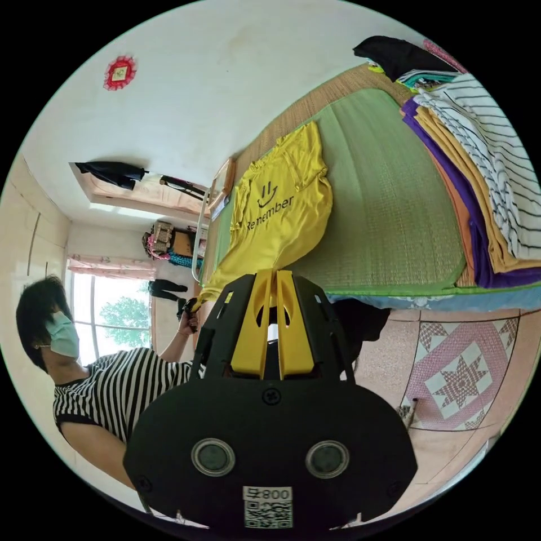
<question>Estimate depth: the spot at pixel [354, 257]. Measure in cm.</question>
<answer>34.4cm</answer>
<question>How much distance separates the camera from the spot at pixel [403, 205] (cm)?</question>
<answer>25.5cm</answer>
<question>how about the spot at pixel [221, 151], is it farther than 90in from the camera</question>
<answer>no</answer>
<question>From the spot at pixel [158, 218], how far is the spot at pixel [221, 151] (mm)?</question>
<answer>1969mm</answer>
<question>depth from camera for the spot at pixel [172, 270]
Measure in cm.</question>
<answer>302.3cm</answer>
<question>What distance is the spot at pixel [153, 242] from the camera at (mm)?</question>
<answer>2178mm</answer>
